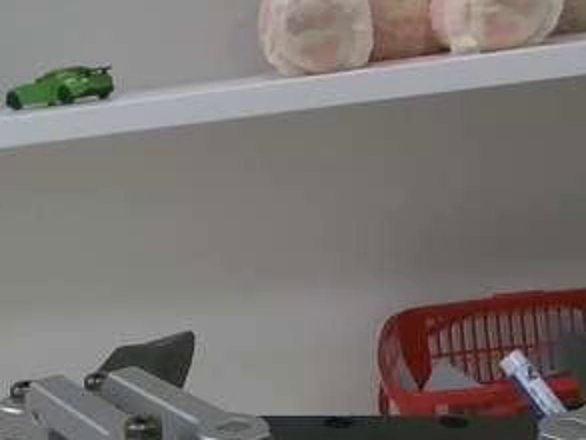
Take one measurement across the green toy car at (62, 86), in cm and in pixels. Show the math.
Real span: about 7.7 cm
Endpoints: (7, 93), (112, 80)
Apparent span = sqrt((112 - 7)^2 + (93 - 80)^2) = 106 px
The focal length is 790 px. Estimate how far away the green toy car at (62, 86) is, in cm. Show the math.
Depth = focal length * real span / apparent span = 790 * 7.7 / 106 = 57.4 cm
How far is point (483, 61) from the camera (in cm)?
44.8
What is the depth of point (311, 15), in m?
0.46
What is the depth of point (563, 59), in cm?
44.5
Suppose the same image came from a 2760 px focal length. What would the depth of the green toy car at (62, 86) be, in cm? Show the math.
Depth = focal length * real span / apparent span = 2760 * 7.7 / 106 = 200.5 cm
